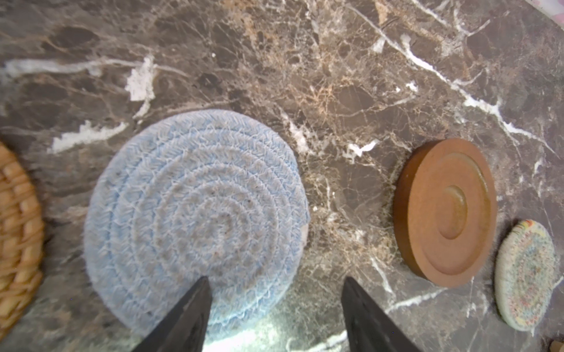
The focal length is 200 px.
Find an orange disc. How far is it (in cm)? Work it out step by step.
Position in the image: (445, 202)
Edges: (439, 284), (450, 139)
Size in pixels = sqrt((450 - 439)^2 + (284 - 139)^2) = 145 px
Real size: about 10.4 cm
Distance = focal length * real size / size in pixels = 200 * 10.4 / 145 = 14.3 cm
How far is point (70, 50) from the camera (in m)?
0.084
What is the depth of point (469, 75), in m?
0.180
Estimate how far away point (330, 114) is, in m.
0.129
